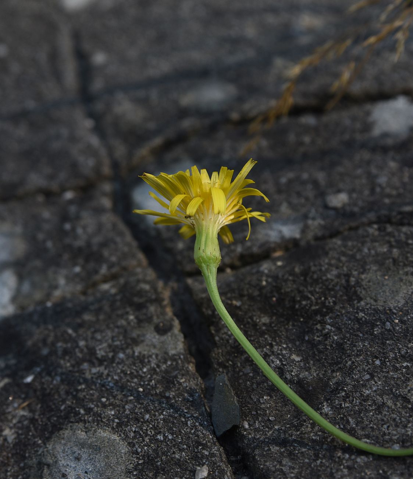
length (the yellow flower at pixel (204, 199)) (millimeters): 32
